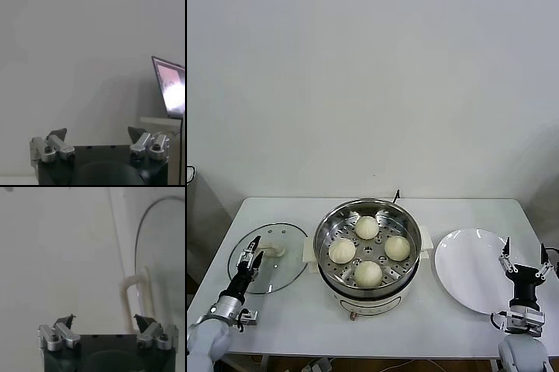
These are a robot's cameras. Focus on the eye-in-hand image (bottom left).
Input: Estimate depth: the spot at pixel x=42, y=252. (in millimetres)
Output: 526 mm.
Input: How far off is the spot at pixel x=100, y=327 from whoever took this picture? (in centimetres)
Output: 53.0 cm from the camera.
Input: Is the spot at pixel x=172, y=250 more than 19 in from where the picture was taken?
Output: no
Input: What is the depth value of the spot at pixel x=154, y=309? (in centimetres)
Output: 32.4 cm.
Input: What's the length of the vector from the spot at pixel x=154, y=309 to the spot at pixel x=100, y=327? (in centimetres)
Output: About 24.7 cm apart.
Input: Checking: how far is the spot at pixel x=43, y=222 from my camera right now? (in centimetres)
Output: The camera is 52.8 cm from the spot at pixel x=43, y=222.
